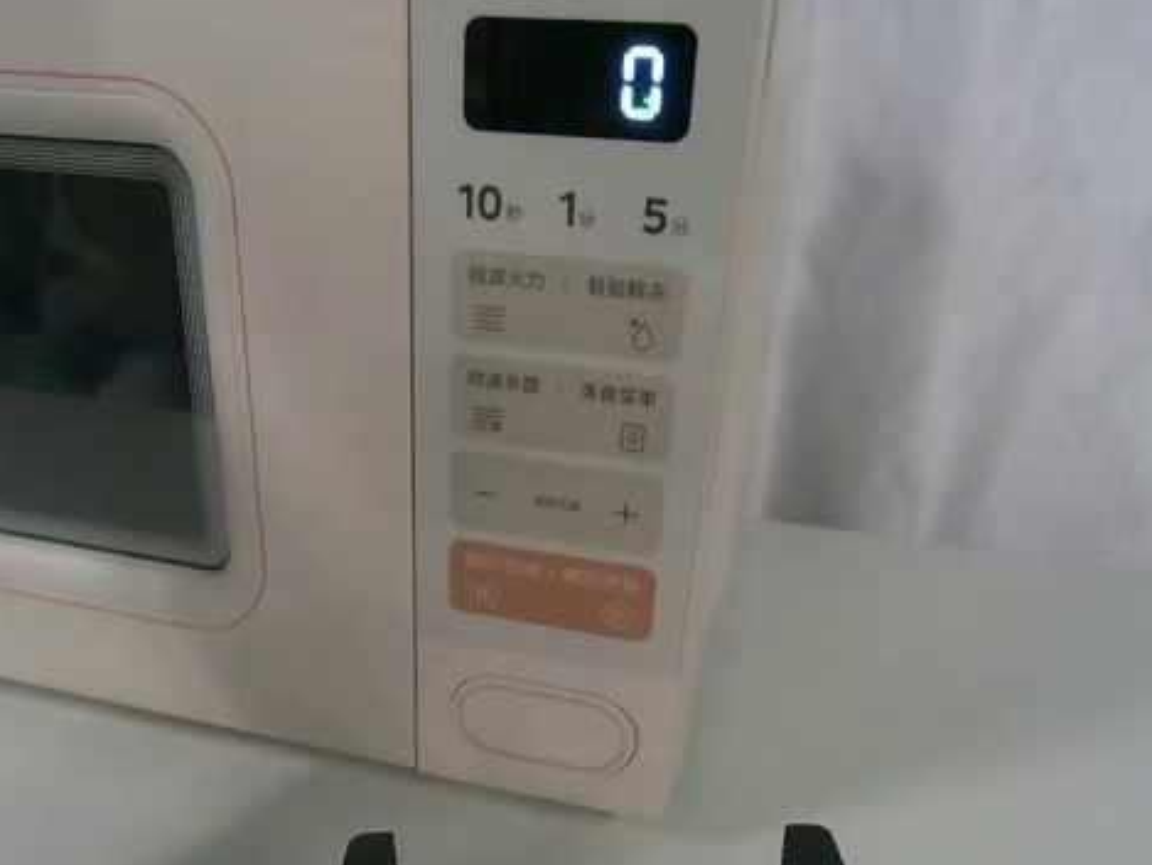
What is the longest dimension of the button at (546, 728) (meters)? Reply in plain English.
Judging from the image, the button at (546, 728) is about 0.057 m long.
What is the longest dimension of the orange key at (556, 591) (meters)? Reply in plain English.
Judging from the image, the orange key at (556, 591) is about 0.058 m long.
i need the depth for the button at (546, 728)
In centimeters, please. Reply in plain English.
Looking through the camera, the button at (546, 728) is about 29.1 cm away.
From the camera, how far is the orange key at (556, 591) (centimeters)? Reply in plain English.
From the lens, the orange key at (556, 591) is about 27.0 cm away.
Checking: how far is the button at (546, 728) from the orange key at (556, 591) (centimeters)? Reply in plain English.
The estimated distance from the orange key at (556, 591) to the button at (546, 728) is 4.7 cm.
